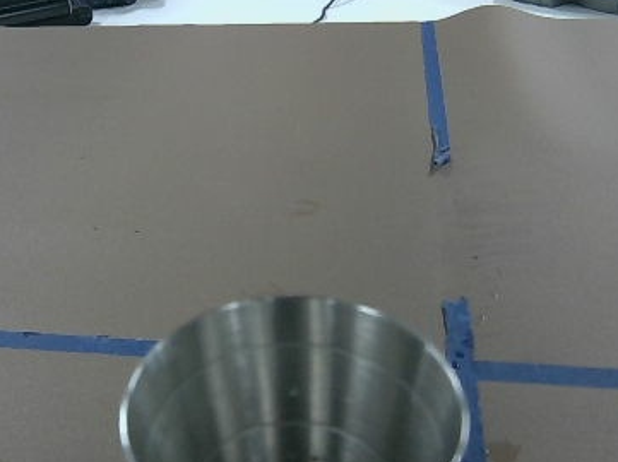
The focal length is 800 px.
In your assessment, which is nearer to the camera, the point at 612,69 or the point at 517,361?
the point at 517,361

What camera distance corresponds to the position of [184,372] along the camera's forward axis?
13.0cm

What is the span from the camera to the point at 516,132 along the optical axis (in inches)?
17.92

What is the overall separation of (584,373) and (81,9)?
2.845 ft

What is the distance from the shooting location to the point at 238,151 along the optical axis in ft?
1.465

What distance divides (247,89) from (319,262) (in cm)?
20.9

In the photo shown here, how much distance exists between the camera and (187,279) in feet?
1.117

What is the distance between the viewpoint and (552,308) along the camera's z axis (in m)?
0.321

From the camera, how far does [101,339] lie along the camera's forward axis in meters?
0.308

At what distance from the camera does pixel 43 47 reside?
61.7 centimetres

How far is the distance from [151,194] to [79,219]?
4.0cm

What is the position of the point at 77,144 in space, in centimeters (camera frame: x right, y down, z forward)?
(-13.7, -5.1, 46.0)

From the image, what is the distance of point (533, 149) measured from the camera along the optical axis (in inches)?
17.25

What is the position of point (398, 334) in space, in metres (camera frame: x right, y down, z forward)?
(0.014, 0.016, 0.128)

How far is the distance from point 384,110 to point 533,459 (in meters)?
0.274

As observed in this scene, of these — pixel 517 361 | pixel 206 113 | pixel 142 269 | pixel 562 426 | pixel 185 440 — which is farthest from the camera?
pixel 206 113

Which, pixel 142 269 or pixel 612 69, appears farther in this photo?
pixel 612 69

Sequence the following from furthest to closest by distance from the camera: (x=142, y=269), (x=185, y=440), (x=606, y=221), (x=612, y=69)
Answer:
(x=612, y=69) > (x=606, y=221) > (x=142, y=269) > (x=185, y=440)

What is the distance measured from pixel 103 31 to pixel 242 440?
56.8cm

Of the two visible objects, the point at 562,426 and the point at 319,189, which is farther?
the point at 319,189

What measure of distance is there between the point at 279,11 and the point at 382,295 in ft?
2.505

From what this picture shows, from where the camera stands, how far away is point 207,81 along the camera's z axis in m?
0.541

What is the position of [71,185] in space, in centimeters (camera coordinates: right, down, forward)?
(-12.7, -2.4, 41.6)
